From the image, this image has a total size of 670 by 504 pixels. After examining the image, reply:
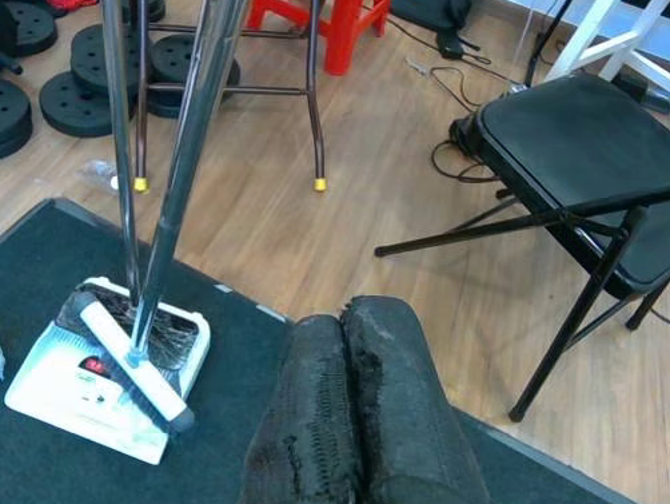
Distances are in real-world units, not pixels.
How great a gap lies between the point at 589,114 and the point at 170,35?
938mm

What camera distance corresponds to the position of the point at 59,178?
1045mm

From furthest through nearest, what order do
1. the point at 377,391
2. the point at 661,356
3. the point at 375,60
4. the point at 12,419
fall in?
the point at 375,60 → the point at 661,356 → the point at 12,419 → the point at 377,391

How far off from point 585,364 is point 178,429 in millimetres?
813

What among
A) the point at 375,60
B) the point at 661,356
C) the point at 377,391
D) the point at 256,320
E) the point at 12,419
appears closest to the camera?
the point at 377,391

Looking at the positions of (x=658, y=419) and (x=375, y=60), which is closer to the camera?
(x=658, y=419)

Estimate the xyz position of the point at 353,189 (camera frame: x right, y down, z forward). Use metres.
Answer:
(0.040, -0.142, 1.216)

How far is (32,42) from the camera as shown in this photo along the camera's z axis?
1.20m

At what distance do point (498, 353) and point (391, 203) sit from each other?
1.278ft

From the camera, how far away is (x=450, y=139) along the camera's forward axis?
4.553ft

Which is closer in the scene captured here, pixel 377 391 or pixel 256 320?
pixel 377 391

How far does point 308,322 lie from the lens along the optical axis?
0.10 m

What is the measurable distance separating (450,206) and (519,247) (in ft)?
0.60

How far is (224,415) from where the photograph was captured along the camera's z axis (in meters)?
0.85

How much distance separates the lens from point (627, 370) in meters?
1.13

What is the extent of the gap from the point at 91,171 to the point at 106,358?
0.43 m

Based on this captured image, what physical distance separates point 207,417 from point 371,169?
68.1 cm

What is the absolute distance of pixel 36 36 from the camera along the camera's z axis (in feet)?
3.97

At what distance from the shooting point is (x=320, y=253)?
1097 millimetres

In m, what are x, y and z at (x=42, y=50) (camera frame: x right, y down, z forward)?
(-0.689, -0.474, 1.229)

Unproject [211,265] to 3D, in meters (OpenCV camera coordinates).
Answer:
(-0.233, 0.024, 1.016)

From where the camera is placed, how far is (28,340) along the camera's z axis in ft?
2.75
